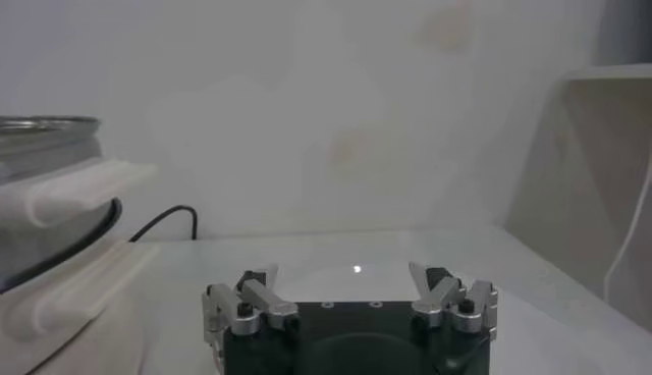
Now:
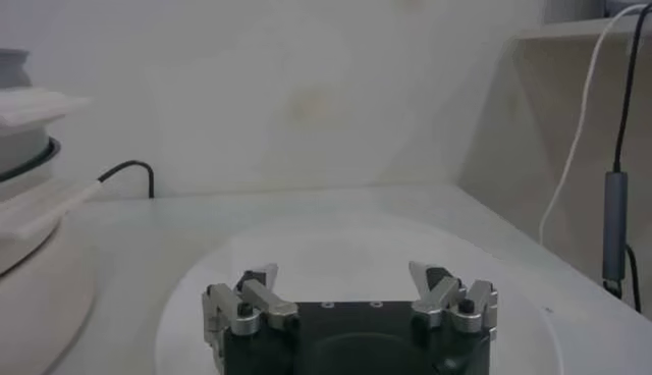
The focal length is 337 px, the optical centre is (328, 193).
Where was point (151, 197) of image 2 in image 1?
[193, 239]
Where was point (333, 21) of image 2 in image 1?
[377, 69]
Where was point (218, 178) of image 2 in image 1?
[259, 221]
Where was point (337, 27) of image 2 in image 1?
[381, 74]
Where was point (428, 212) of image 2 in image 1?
[476, 262]
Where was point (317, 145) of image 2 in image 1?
[358, 188]
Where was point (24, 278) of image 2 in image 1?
[86, 345]
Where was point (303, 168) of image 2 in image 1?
[343, 212]
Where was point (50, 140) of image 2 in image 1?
[113, 200]
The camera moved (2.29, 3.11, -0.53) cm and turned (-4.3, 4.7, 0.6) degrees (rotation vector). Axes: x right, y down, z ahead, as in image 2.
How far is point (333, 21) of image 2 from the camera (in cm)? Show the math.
Same point in image 1: (377, 69)
Lens distortion: small
With the camera's turn undone = (377, 69) rotated by (4.3, -4.7, -0.6) degrees = (349, 40)
Disparity in y = 40 − 21 = 19 px
Pixels from centre = 40 − 193 = -153 px
Depth = (focal length × move down − pixels from centre × move ahead) / disparity = (337 × 3.11 − (-153) × (-0.53)) / 19 = (1048.07 − 81.09) / 19 = 966.98 / 19 = 50.9 cm
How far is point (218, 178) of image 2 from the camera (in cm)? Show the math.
Same point in image 1: (259, 221)
Lens distortion: small
With the camera's turn undone = (259, 221) rotated by (4.3, -4.7, -0.6) degrees = (230, 197)
Disparity in y = 197 − 178 = 19 px
Pixels from centre = 197 − 193 = 4 px
Depth = (focal length × move down − pixels from centre × move ahead) / disparity = (337 × 3.11 − 4 × (-0.53)) / 19 = (1048.07 − (-2.12)) / 19 = 1050.19 / 19 = 55.3 cm
